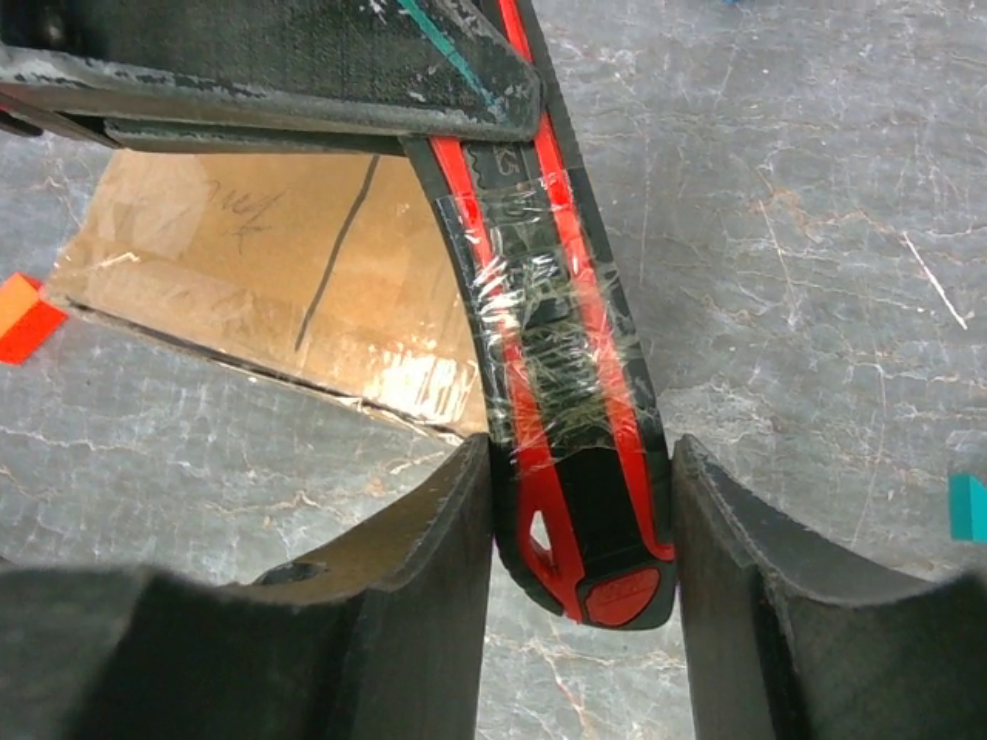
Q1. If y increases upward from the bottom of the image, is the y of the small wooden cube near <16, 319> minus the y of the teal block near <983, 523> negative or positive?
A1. positive

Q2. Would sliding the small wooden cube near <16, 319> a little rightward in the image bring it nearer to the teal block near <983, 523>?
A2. yes

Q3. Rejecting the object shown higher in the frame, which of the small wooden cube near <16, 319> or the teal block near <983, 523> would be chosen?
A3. the teal block

